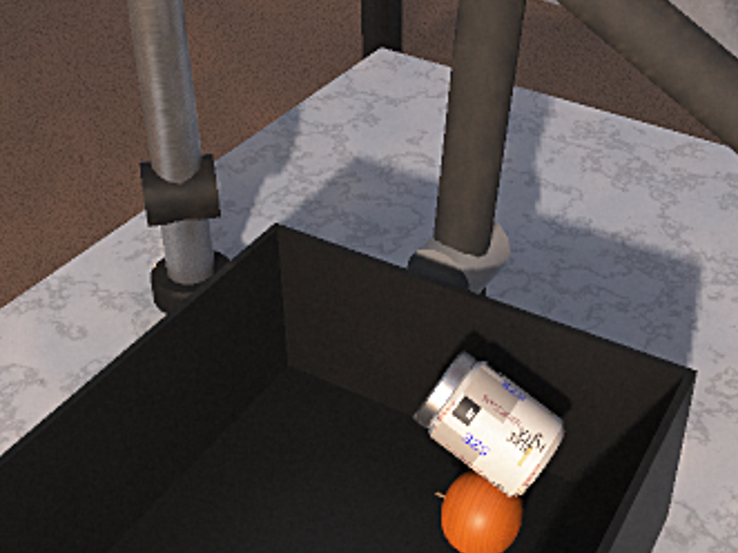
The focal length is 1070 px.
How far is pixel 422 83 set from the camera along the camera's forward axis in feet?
5.11

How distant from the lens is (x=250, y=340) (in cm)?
100.9

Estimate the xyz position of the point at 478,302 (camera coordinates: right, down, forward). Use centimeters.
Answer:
(9.2, 2.1, 90.0)

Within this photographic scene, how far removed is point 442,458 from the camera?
98.6 cm

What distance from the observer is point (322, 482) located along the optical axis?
0.97 meters

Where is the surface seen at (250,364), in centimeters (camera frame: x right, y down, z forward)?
(-10.8, 8.1, 102.4)

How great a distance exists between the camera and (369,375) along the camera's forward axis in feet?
3.38

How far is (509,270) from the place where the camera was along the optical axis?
3.949 feet

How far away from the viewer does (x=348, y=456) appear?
993 mm

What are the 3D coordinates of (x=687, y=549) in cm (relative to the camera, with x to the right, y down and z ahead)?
(26.8, 22.9, 90.2)

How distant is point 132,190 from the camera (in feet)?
8.94

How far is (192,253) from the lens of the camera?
1119 millimetres
